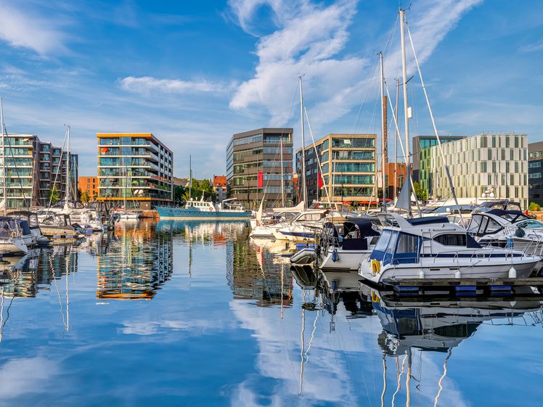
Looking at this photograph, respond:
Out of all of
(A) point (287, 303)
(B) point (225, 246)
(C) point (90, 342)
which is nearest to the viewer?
(C) point (90, 342)

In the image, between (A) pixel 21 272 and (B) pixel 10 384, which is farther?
(A) pixel 21 272

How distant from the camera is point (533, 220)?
43672 millimetres

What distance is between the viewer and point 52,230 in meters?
56.0

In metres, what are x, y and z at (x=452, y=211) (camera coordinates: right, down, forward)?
(15.78, 0.70, 50.33)

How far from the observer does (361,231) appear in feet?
102

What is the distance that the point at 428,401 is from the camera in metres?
11.3

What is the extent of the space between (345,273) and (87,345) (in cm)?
1893

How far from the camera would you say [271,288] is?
85.4 ft

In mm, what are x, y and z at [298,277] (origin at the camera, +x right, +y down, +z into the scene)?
(1379, 4086, 30094)

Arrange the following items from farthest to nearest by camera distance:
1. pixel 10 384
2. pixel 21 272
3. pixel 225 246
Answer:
pixel 225 246
pixel 21 272
pixel 10 384

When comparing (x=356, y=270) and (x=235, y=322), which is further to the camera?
(x=356, y=270)

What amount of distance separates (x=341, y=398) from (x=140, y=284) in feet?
56.5

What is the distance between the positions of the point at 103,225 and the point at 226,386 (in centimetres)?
6433

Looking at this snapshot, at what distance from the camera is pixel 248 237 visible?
213ft

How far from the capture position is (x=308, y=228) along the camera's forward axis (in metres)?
51.2

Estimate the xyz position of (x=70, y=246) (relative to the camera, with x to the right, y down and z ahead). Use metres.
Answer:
(-18.15, 3.91, 46.44)

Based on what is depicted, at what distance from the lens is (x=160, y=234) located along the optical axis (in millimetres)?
70251

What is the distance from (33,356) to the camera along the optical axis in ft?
42.8

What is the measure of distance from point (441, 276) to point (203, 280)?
11693 millimetres

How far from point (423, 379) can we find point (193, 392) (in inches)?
206

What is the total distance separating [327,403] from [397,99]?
1546 inches

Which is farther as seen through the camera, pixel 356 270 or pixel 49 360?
pixel 356 270
